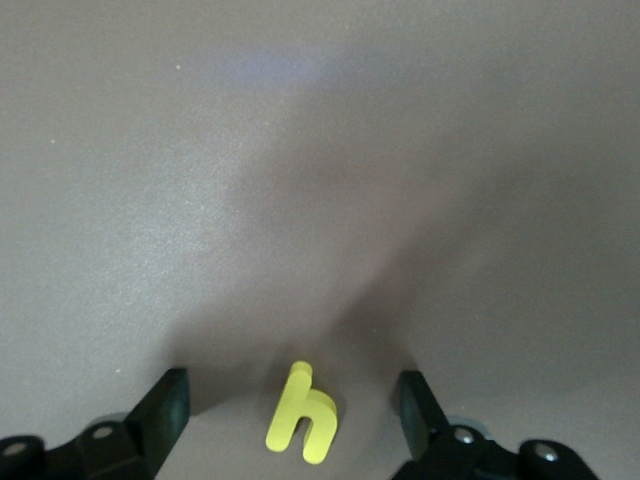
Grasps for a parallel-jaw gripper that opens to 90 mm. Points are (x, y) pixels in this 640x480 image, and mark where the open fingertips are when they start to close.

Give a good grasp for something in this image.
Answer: [[250, 390], [364, 430]]

